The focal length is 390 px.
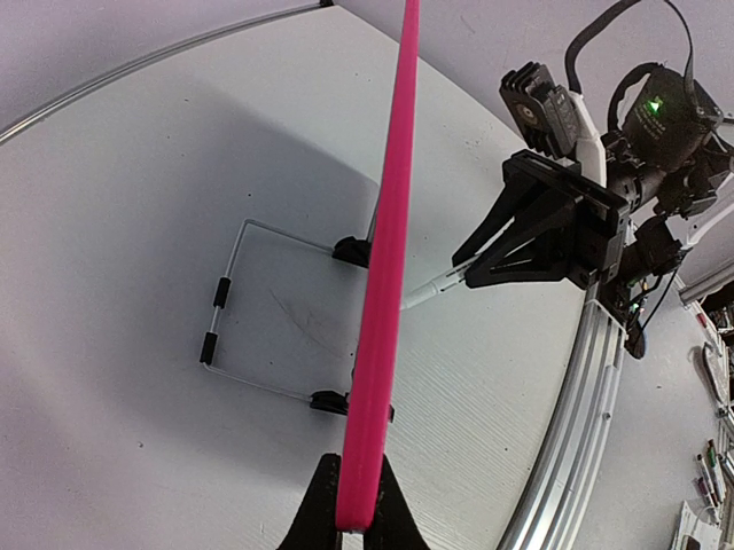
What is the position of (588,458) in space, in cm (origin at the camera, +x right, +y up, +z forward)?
(28.9, -23.8, 38.7)

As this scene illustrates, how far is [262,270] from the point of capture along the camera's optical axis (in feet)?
1.208

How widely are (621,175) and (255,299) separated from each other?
323 millimetres

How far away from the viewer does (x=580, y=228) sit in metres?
0.224

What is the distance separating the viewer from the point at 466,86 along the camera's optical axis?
0.723 metres

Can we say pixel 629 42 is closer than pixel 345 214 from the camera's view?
No

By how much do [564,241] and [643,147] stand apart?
3.84 inches

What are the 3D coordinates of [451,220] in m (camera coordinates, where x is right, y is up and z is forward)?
(0.123, 0.062, 0.499)

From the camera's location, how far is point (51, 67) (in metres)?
0.343

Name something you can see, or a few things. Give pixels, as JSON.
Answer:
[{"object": "wire stand", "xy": [221, 292]}]

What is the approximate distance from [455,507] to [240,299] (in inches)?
11.29

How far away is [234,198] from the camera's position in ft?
1.293

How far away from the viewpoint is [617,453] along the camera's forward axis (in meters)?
0.414

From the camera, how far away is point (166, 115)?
0.414 meters

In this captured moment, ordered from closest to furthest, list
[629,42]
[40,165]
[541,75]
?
[541,75], [40,165], [629,42]

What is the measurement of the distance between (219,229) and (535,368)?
0.396 meters

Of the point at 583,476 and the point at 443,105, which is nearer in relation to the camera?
the point at 583,476

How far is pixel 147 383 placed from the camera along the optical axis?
0.281 m
